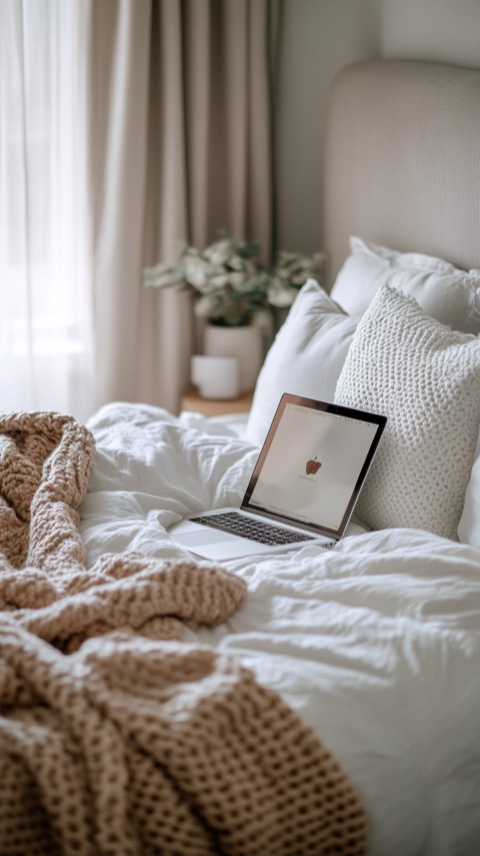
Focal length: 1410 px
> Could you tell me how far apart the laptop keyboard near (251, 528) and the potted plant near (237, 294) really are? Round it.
4 feet.
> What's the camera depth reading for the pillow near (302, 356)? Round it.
10 feet.
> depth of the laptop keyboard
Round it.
9 feet.
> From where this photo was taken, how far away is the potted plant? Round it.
13 feet.
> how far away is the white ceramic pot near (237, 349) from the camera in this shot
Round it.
13 feet.
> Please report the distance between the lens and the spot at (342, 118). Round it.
12 feet.
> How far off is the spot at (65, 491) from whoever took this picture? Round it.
9 feet.
